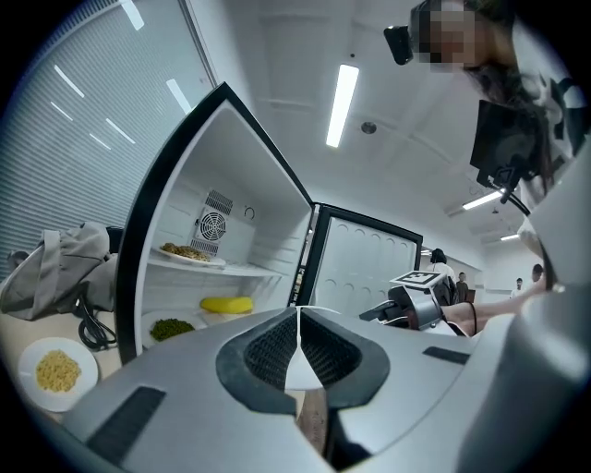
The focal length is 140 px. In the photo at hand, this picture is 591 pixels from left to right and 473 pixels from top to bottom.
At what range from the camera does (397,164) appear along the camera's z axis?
251.5 cm

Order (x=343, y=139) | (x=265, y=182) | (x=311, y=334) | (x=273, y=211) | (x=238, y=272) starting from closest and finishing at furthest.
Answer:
(x=311, y=334), (x=238, y=272), (x=265, y=182), (x=273, y=211), (x=343, y=139)

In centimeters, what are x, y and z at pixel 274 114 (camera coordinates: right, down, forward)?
(-42.2, -232.7, 210.8)

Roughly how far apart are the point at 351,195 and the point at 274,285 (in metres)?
2.961

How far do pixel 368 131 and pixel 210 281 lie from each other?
221.9 centimetres

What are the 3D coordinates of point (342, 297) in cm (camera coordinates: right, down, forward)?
(13.8, 18.7, 39.8)

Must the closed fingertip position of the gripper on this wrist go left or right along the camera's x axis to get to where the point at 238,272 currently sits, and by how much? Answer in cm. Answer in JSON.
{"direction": "left", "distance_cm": 12.8}

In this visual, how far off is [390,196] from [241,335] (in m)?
3.682

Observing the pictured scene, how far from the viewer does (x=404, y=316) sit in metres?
0.122

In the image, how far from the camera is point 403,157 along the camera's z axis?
2289mm

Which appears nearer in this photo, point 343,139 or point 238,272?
point 238,272

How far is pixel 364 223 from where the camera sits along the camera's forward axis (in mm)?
432

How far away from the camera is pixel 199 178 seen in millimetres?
305

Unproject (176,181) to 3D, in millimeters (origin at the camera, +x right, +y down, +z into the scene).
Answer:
(-280, -130, 253)

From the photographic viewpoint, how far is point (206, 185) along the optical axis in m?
0.327

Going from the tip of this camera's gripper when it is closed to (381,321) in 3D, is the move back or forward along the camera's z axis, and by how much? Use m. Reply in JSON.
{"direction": "forward", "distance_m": 0.022}

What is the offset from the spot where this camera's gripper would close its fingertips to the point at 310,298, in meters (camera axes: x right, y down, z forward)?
(0.032, 0.130, 0.283)

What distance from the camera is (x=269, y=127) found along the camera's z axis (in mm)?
2213

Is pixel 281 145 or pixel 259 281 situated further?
pixel 281 145

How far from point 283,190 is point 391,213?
129.63 inches

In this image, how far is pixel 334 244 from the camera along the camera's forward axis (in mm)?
425

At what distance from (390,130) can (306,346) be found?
321.7cm

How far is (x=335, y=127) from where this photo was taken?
1.595 meters

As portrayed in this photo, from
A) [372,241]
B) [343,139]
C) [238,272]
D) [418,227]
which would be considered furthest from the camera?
[418,227]

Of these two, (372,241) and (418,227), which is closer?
(372,241)

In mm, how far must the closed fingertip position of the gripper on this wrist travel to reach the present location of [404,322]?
118

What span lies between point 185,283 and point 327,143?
240.1 centimetres
